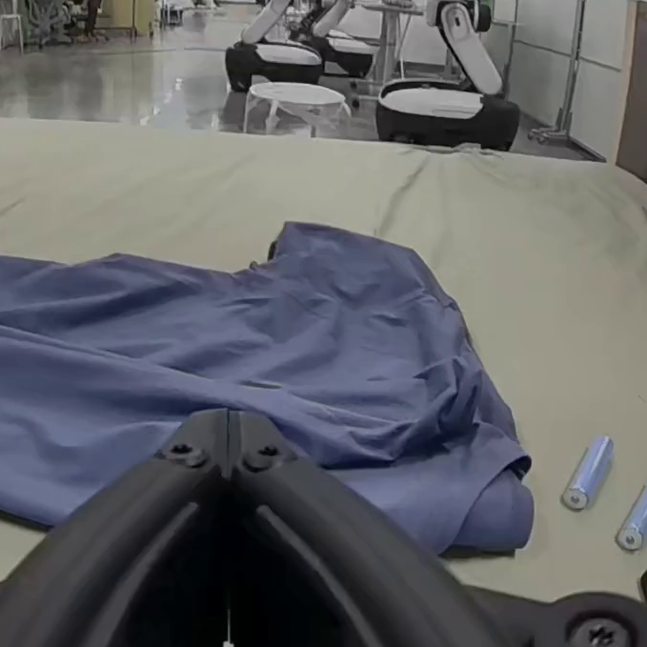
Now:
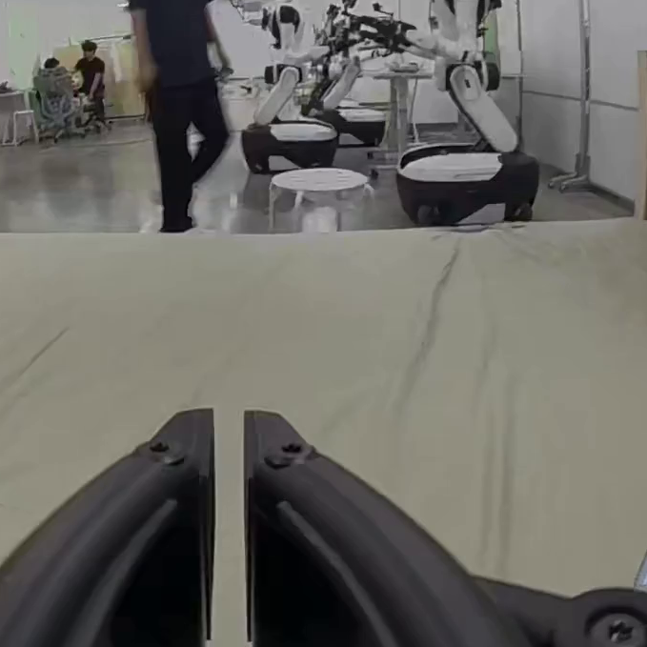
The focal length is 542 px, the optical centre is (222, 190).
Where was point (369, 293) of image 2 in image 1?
[326, 192]
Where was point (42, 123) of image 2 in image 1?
[28, 28]
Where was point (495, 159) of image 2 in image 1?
[476, 99]
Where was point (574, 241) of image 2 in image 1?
[541, 174]
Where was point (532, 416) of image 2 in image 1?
[474, 318]
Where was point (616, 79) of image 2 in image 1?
[606, 39]
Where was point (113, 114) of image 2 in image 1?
[103, 25]
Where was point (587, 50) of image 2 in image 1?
[582, 11]
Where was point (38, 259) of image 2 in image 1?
[4, 140]
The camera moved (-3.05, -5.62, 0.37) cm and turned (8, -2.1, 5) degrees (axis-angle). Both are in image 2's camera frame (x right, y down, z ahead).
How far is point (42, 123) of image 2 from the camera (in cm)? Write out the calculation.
Match in image 1: (28, 28)
Lens distortion: too large to triangulate
Depth ~ 714.2 cm
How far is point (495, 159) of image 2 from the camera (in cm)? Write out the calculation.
Match in image 1: (476, 99)
Lens distortion: too large to triangulate
Depth ~ 243.9 cm
